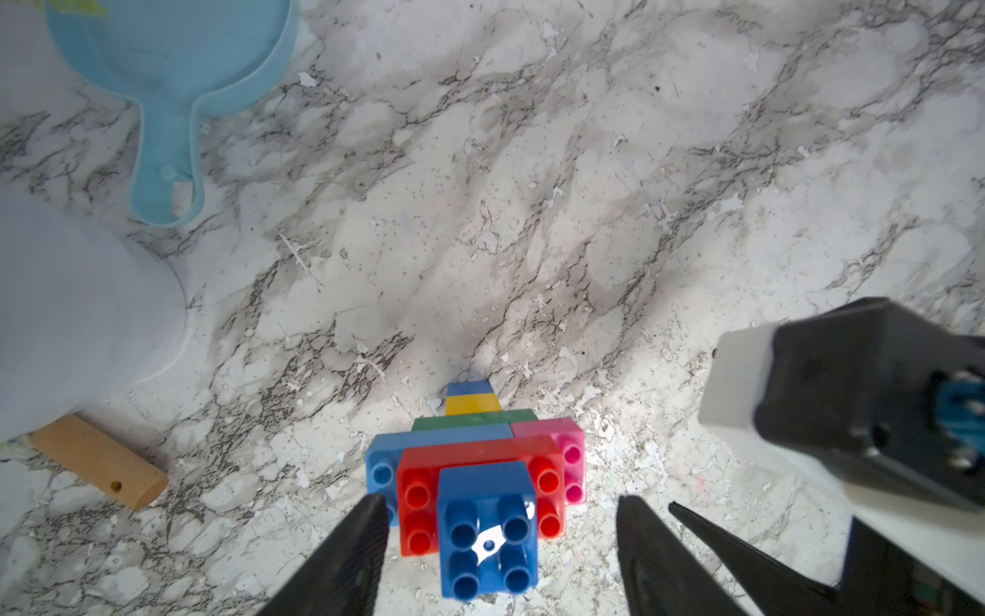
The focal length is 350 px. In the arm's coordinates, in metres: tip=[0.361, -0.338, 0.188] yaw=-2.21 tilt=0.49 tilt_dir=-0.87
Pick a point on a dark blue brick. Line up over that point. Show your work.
Dark blue brick: at (487, 527)
Where the gripper would land: (492, 489)
Error right in the picture ≈ -0.002 m
Error up in the picture ≈ -0.011 m
Picture right, in the arm's axes = (cos(yaw), sin(yaw)) = (cos(-2.21), sin(-2.21)) = (-0.597, -0.803)
Picture up, in the arm's axes = (-sin(yaw), cos(yaw)) = (0.803, -0.597)
Move = error right * picture right + error up * picture up = -0.002 * (-0.597, -0.803) + (-0.011) * (0.803, -0.597) = (-0.008, 0.008) m
New position = tip + move = (0.361, -0.338) + (-0.008, 0.008) = (0.353, -0.330) m
Distance to move = sqrt((-0.008)^2 + 0.008^2) = 0.011 m
Lined up already (within 0.02 m)? 0.011 < 0.02, so yes
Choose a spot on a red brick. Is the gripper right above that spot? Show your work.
Red brick: at (420, 496)
Where the gripper would land: (492, 489)
Error right in the picture ≈ -0.023 m
Error up in the picture ≈ -0.007 m
Picture right, in the arm's axes = (cos(yaw), sin(yaw)) = (cos(-2.21), sin(-2.21)) = (-0.597, -0.803)
Picture up, in the arm's axes = (-sin(yaw), cos(yaw)) = (0.803, -0.597)
Move = error right * picture right + error up * picture up = -0.023 * (-0.597, -0.803) + (-0.007) * (0.803, -0.597) = (0.008, 0.023) m
New position = tip + move = (0.361, -0.338) + (0.008, 0.023) = (0.369, -0.315) m
Distance to move = sqrt(0.008^2 + 0.023^2) = 0.024 m
Lined up (within 0.02 m)? 0.024 >= 0.02, so no
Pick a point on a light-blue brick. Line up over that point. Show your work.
Light-blue brick: at (380, 464)
Where the gripper would land: (492, 489)
Error right in the picture ≈ -0.039 m
Error up in the picture ≈ -0.001 m
Picture right, in the arm's axes = (cos(yaw), sin(yaw)) = (cos(-2.21), sin(-2.21)) = (-0.597, -0.803)
Picture up, in the arm's axes = (-sin(yaw), cos(yaw)) = (0.803, -0.597)
Move = error right * picture right + error up * picture up = -0.039 * (-0.597, -0.803) + (-0.001) * (0.803, -0.597) = (0.022, 0.032) m
New position = tip + move = (0.361, -0.338) + (0.022, 0.032) = (0.383, -0.306) m
Distance to move = sqrt(0.022^2 + 0.032^2) = 0.039 m
Lined up already (within 0.02 m)? 0.039 >= 0.02, so no
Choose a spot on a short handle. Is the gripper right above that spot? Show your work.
Short handle: at (169, 144)
Where the gripper would land: (492, 489)
Error right in the picture ≈ -0.184 m
Error up in the picture ≈ 0.151 m
Picture right, in the arm's axes = (cos(yaw), sin(yaw)) = (cos(-2.21), sin(-2.21)) = (-0.597, -0.803)
Picture up, in the arm's axes = (-sin(yaw), cos(yaw)) = (0.803, -0.597)
Move = error right * picture right + error up * picture up = -0.184 * (-0.597, -0.803) + 0.151 * (0.803, -0.597) = (0.231, 0.058) m
New position = tip + move = (0.361, -0.338) + (0.231, 0.058) = (0.592, -0.280) m
Distance to move = sqrt(0.231^2 + 0.058^2) = 0.238 m
Lined up (within 0.02 m)? 0.238 >= 0.02, so no
